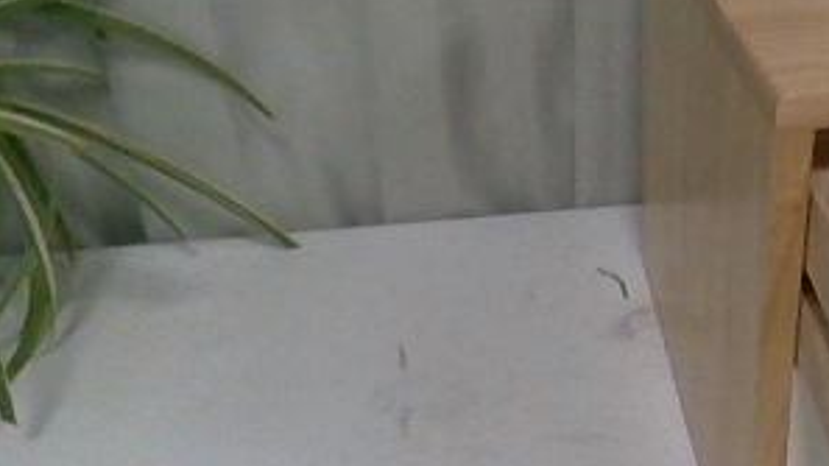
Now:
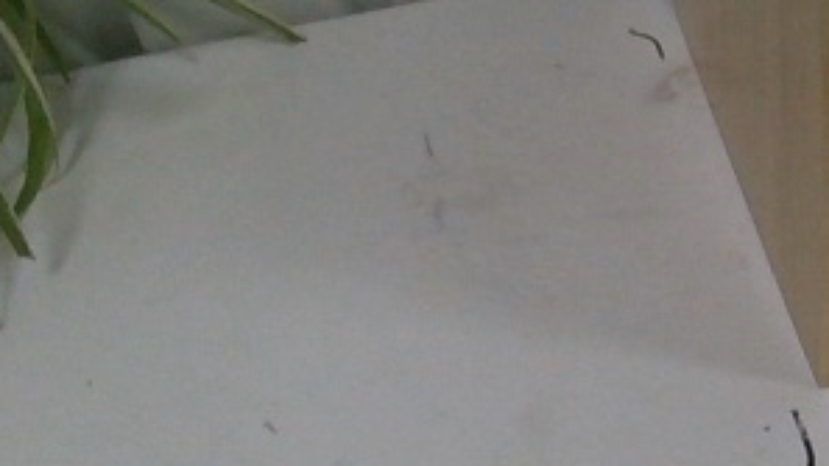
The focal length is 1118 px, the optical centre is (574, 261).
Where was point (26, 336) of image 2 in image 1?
out of view
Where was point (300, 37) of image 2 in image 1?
[294, 243]
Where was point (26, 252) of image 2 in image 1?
[10, 417]
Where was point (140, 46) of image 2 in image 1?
[145, 235]
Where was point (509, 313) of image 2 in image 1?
out of view
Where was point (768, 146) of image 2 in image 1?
[712, 388]
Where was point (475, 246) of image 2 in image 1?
[435, 454]
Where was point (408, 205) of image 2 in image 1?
[377, 409]
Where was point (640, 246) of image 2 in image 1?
out of view
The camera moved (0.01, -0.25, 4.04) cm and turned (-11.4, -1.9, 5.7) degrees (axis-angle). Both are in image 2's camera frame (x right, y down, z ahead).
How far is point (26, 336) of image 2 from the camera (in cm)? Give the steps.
In image 1: out of view, so can't triangulate
Estimated depth ≈ 45.4 cm
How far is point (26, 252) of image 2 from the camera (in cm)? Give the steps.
In image 1: (10, 417)
Lens distortion: small
With the camera's turn undone = (10, 417) rotated by (11.4, 1.9, -5.7) degrees = (69, 245)
Shift in x = 69 − 26 = 43 px
Pixels from centre = 69 − 574 = -505 px
Depth = (focal length × move right − pixels from centre × move ahead) ÷ shift = (1118 × 0.01 − (-505) × 4.04) ÷ 43 = (11.18 − (-2040.2)) ÷ 43 = 2051.38 ÷ 43 = 47.7 cm
